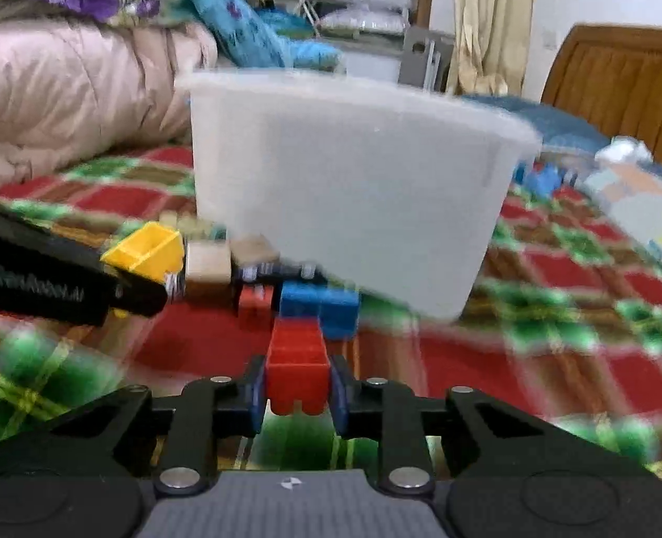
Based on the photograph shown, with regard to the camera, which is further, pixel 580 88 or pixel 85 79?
pixel 580 88

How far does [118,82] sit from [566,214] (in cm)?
70.2

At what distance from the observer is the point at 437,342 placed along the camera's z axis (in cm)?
25.0

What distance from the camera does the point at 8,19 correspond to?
0.32m

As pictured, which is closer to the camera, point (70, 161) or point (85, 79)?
point (85, 79)

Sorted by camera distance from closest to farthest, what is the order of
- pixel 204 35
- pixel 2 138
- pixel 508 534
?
pixel 508 534 → pixel 2 138 → pixel 204 35

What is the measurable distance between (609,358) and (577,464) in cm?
26.9

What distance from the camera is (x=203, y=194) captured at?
315mm

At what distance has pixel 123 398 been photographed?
0.254 ft

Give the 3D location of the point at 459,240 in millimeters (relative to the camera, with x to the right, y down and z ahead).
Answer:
(82, -18, 239)

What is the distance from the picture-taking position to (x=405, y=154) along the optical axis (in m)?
0.23

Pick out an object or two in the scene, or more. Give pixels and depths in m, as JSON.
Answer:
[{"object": "red brick", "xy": [296, 369], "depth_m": 0.122}]

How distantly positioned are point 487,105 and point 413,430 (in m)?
1.34

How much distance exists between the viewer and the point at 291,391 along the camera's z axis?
12.2cm

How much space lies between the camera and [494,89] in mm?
1597

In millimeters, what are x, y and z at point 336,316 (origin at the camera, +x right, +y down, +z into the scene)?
(4, 29, 240)

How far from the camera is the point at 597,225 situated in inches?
20.45
